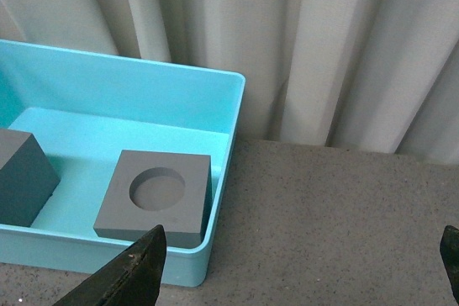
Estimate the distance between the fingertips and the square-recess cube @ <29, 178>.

35.5 centimeters

